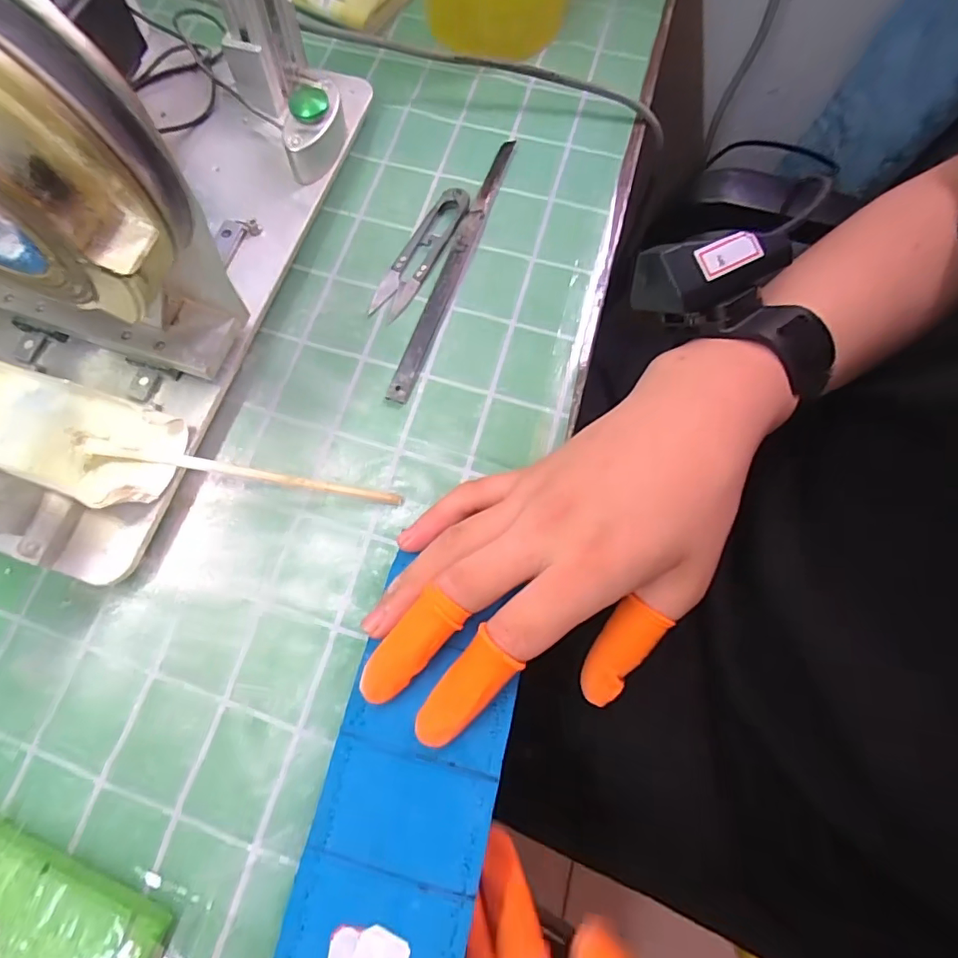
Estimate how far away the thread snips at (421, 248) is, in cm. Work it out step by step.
Edges: (454, 188), (372, 315)
Real size: about 9.3 cm
Size in the image = sqrt((454 - 372)^2 + (315 - 188)^2) = 151 px
Focal length: about 530 px
Distance from the camera = focal length * real size / size in the image = 530 * 9.3 / 151 = 32.6 cm
